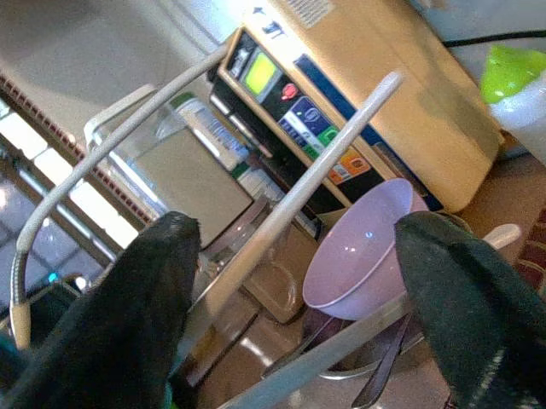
[request] In terms of distance to the camera, which is greater: pixel x=139, y=182 or pixel x=473, y=94? Reply in plain English.
[reply] Of pixel x=139, y=182 and pixel x=473, y=94, the camera is farther from pixel x=139, y=182.
[request] In this picture, how far from the camera is pixel x=374, y=126? Reply in plain English.
[reply] The camera sees pixel x=374, y=126 at a depth of 0.303 m.
[request] Is pixel x=472, y=258 nearer the camera than pixel x=472, y=187 is? Yes or no?
[reply] Yes.
